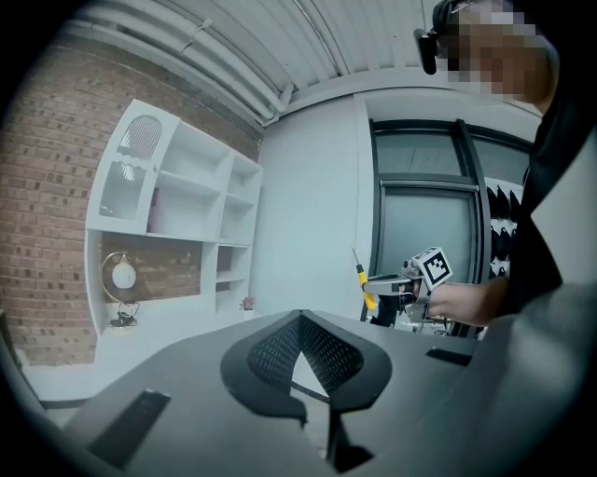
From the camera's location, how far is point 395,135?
3.305 feet

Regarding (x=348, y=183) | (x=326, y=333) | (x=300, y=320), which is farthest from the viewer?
(x=348, y=183)

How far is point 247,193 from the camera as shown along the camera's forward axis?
114.5cm

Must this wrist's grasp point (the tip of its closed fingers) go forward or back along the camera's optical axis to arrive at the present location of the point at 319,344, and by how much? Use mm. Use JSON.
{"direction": "back", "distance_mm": 30}

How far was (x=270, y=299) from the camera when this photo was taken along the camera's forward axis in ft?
3.826

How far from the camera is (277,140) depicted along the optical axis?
4.335 feet

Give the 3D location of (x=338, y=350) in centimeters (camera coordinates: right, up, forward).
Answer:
(2.2, -6.3, 6.5)

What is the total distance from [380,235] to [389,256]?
182 mm

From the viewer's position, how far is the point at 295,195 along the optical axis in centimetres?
113.5

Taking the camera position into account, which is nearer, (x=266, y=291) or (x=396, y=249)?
(x=396, y=249)

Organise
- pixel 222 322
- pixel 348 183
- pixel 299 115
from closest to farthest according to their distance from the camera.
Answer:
pixel 222 322, pixel 348 183, pixel 299 115

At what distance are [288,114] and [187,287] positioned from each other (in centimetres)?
201.4

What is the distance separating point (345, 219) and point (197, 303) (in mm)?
1245

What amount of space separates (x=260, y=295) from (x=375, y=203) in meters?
1.246

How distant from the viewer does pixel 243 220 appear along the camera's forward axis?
3.703 ft

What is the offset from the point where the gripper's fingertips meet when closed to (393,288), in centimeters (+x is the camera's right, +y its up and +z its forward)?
(19.3, -5.2, 14.8)

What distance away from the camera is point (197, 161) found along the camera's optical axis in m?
0.833

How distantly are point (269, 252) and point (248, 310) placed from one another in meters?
0.518

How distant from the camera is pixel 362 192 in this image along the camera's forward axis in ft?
2.796

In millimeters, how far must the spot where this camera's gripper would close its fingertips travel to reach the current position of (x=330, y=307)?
927

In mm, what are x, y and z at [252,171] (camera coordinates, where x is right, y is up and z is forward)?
(-406, 588, 1124)

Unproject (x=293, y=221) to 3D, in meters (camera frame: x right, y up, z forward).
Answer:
(-0.044, 0.143, 1.121)

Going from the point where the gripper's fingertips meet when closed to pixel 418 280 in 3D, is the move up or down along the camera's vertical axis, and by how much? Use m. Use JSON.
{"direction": "down", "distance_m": 0.036}

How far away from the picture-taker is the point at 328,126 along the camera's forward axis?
1.031 metres

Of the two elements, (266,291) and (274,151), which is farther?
(274,151)

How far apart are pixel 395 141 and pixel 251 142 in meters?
1.483

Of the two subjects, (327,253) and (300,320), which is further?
(327,253)
